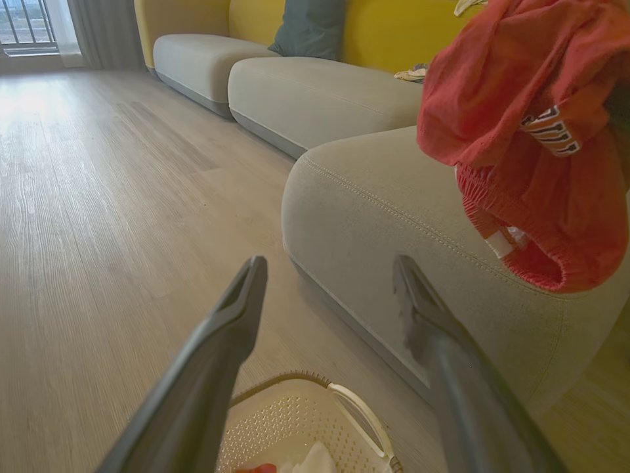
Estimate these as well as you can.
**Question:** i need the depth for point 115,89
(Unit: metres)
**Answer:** 2.275

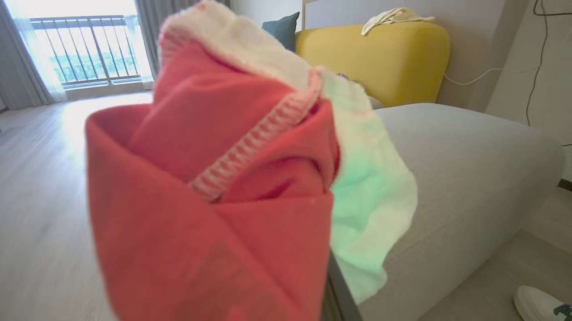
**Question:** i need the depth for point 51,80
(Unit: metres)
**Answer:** 2.566

